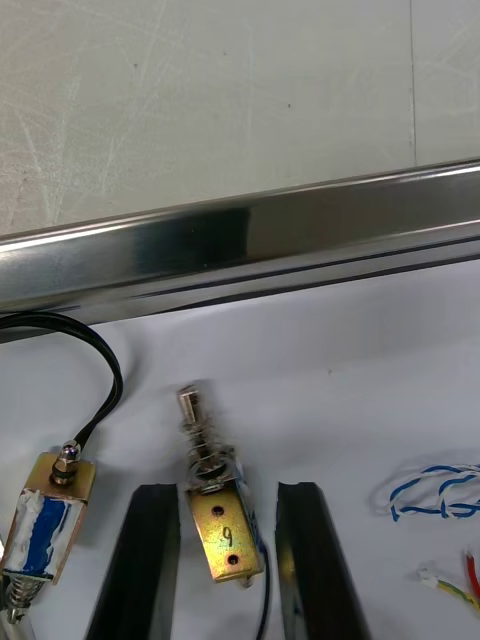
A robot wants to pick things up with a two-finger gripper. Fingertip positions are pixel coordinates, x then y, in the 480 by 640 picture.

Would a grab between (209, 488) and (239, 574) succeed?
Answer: No

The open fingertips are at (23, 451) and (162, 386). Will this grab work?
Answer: No

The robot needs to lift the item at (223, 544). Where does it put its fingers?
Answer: [[156, 519], [283, 453]]

